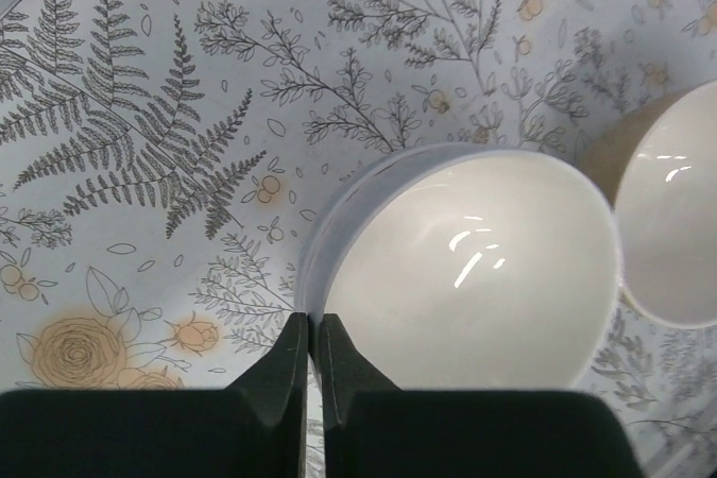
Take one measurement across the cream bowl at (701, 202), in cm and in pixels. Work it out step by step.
Physical size ≈ 10.7 cm
Edge pixels: (676, 94), (676, 327)
Size in pixels = 327 - 94 = 233 px
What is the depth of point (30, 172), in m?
0.198
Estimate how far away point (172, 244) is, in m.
0.218
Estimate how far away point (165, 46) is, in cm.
19.9
